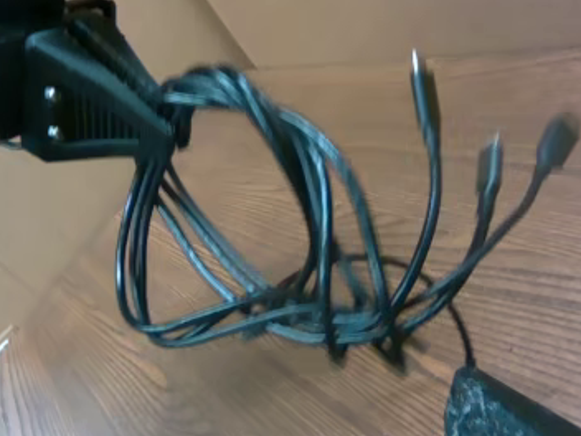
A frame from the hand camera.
the depth at the point at (4,408), in millimeters? Digits only. 782
Distance from the point at (288,274) to the point at (406,364), in millimeters? Digits only. 192
How far does the point at (151,63) sit from the point at (347,360), in millimeters? Digits only. 736
Depth to the point at (114,35), please. I need it in millimeters. Digits only. 250
